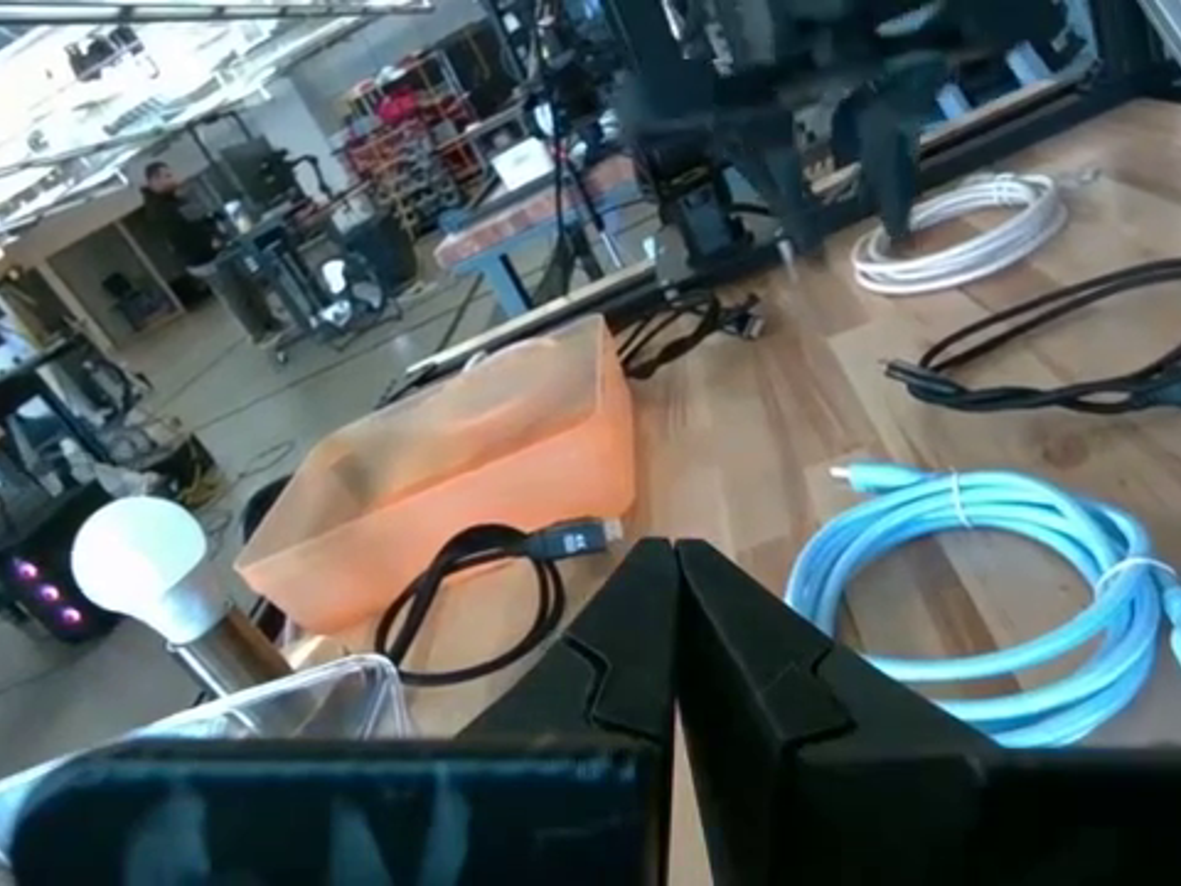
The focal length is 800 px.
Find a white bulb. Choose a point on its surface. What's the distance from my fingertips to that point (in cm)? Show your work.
Where the fingertips would meet: at (684, 589), depth ≈ 11.0 cm
White bulb: at (139, 554), depth ≈ 38.5 cm
Forward = object depth - fingertip depth = 38.5 - 11.0 = 27.5 cm
Right of the fingertips ≈ -24.0 cm
Down from the fingertips ≈ 3.2 cm
Distance = sqrt(forward^2 + right^2 + down^2) = sqrt(27.5^2 + (-24.0)^2 + 3.2^2) = 36.6 cm
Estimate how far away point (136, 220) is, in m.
4.794
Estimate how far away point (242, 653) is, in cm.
41.9
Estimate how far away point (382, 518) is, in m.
0.455
